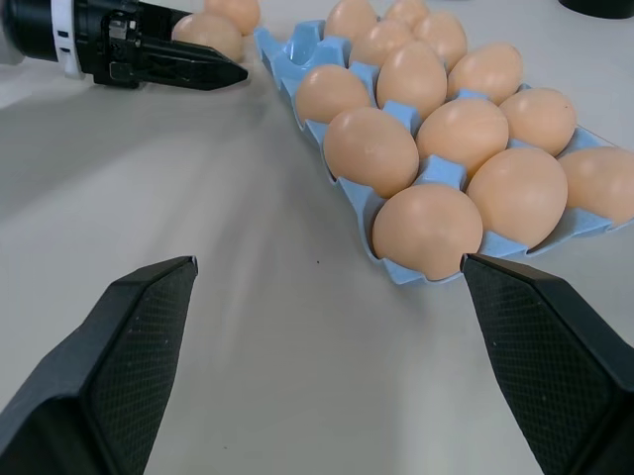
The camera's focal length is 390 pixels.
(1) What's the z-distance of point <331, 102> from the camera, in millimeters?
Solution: 213 millimeters
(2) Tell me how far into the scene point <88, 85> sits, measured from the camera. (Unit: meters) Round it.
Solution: 0.29 meters
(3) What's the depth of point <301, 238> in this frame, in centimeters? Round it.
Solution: 20 centimeters
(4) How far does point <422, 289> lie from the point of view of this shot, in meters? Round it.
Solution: 0.18 meters
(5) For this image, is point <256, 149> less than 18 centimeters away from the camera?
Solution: no
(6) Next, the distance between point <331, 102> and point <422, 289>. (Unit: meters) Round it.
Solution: 0.11 meters
